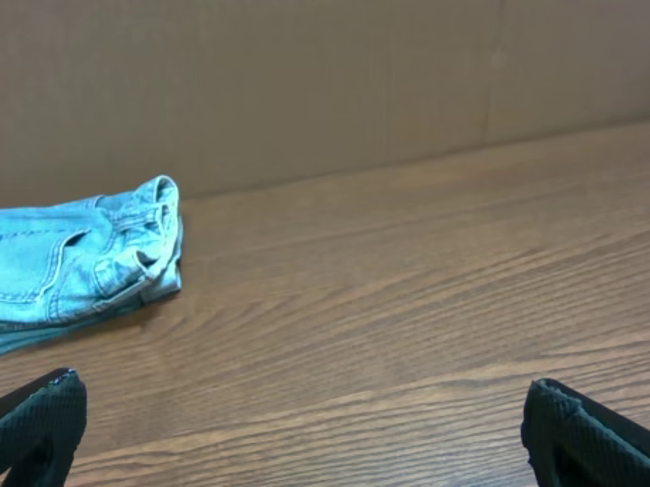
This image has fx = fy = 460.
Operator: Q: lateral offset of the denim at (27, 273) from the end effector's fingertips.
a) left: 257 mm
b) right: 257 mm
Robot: a
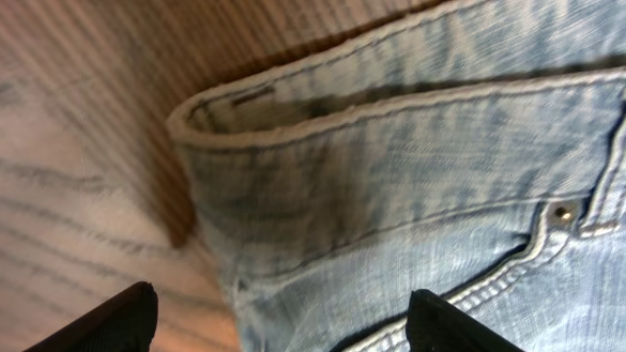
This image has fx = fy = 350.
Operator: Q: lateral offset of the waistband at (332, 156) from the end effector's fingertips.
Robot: Right: 15 mm.
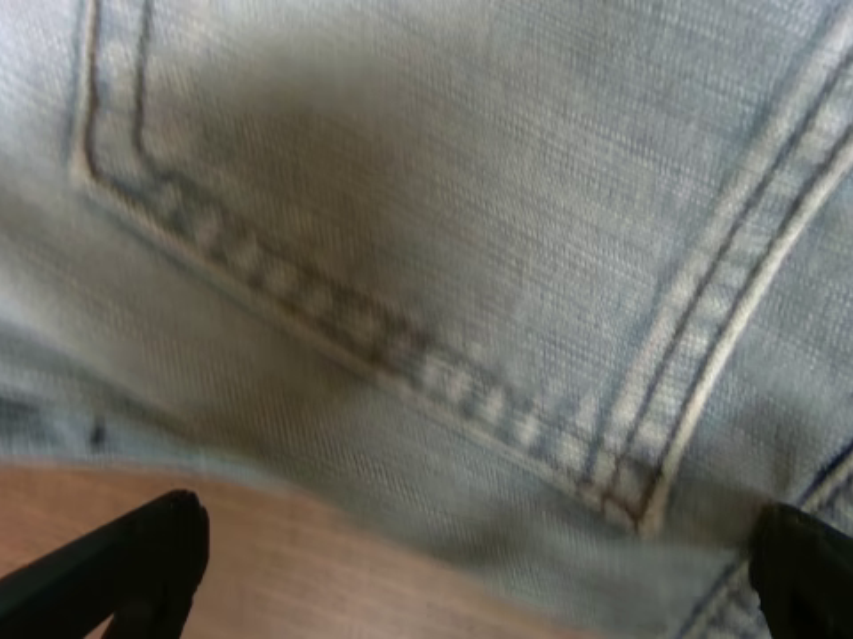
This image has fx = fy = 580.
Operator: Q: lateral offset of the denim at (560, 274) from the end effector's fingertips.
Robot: Right: 13 mm.
